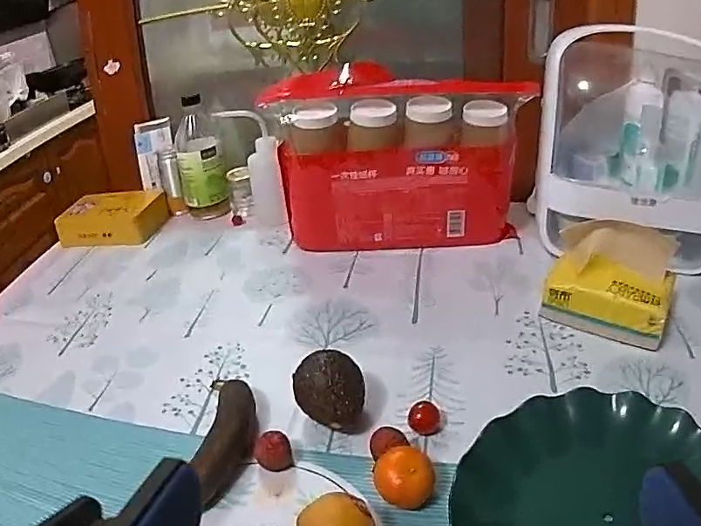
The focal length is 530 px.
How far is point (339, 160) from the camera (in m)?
0.60
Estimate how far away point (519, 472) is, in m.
0.40
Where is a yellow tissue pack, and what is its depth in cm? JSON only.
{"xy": [609, 284], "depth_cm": 52.1}
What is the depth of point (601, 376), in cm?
49.3
